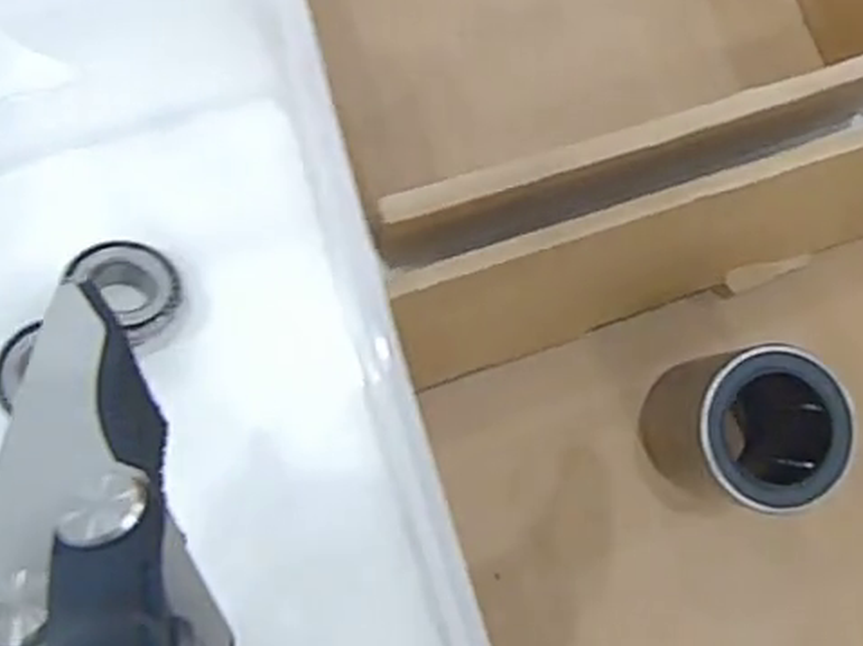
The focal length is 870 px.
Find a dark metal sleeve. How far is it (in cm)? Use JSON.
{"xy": [770, 433], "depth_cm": 29.2}
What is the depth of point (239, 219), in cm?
31.9
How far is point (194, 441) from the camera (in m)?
0.304
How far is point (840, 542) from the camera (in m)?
0.322
